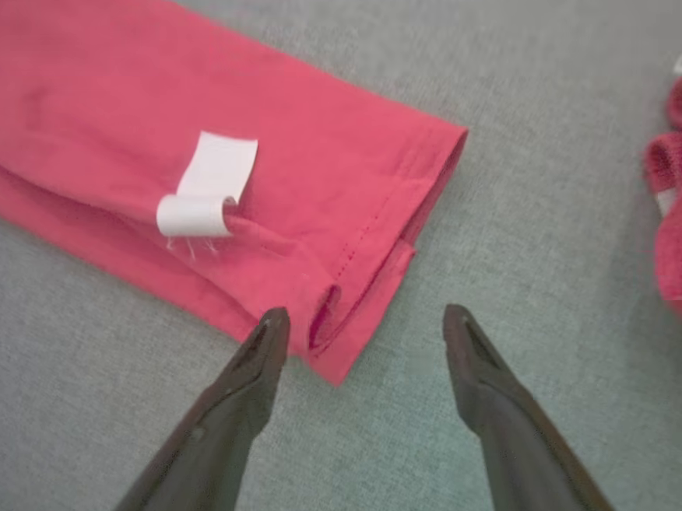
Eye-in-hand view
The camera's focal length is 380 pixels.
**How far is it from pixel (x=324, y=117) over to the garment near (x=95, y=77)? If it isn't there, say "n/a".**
4.4 inches

